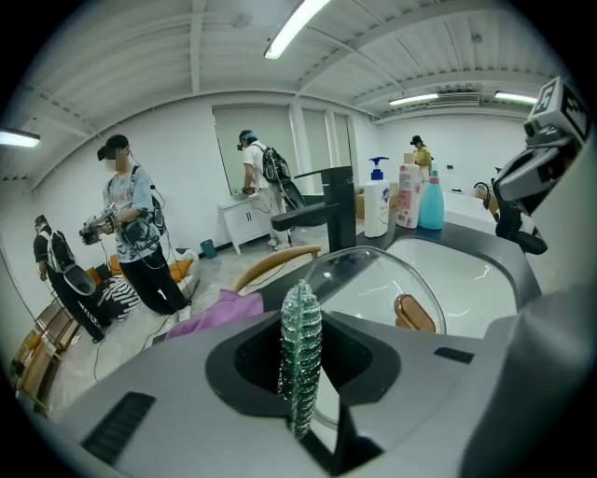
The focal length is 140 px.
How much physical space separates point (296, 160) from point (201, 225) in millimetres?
2312

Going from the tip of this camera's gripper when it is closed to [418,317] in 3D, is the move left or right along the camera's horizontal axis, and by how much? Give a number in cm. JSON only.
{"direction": "right", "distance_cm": 13.7}

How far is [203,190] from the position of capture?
1.987m

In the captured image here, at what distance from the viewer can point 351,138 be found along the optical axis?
3.241 m

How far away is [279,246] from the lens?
2085 millimetres

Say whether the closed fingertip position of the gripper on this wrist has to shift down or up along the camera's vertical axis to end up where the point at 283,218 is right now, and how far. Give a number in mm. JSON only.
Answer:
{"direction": "up", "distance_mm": 87}

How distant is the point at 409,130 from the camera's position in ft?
8.918

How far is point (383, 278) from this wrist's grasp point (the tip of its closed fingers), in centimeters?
21.3

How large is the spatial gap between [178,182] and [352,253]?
8.652 ft

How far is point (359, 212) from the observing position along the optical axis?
8.801 feet

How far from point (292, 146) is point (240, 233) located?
2.172 m

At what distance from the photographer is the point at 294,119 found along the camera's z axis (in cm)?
237.8

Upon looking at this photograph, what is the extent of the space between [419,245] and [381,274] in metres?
0.170

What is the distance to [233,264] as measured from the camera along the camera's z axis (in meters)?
1.874

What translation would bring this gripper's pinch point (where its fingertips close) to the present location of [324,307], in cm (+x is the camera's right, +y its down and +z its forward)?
(3.2, 4.8, 9.4)

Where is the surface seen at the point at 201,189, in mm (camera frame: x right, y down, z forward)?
(-1566, -844, 1966)

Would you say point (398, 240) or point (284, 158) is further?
point (284, 158)

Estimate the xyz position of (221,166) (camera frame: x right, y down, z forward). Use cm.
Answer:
(-128.6, -126.4, 204.0)

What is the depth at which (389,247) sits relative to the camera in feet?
1.032

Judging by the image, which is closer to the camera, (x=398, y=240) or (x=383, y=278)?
(x=383, y=278)

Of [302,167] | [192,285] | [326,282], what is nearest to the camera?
[326,282]

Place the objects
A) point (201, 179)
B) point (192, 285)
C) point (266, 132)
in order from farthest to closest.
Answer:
1. point (266, 132)
2. point (201, 179)
3. point (192, 285)

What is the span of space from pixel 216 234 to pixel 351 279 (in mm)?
2543

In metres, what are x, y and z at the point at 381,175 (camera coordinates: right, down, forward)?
(0.208, -0.165, 0.306)

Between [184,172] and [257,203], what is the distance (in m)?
1.325

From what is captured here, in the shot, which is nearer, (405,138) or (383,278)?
(383,278)

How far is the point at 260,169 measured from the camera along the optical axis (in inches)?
60.66
